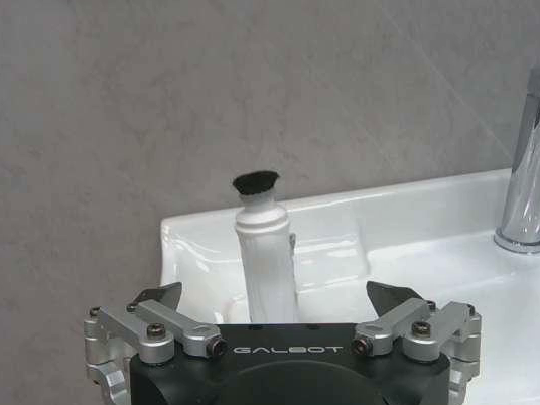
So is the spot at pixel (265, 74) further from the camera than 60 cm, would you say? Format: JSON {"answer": false}
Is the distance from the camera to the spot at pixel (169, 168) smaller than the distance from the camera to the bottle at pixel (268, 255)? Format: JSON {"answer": false}
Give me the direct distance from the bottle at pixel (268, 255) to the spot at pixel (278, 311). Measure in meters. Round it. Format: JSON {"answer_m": 0.05}
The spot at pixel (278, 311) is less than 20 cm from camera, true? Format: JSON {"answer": false}
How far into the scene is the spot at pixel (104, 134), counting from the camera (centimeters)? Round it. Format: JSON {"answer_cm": 40}
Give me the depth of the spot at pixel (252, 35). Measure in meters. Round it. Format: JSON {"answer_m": 0.40}
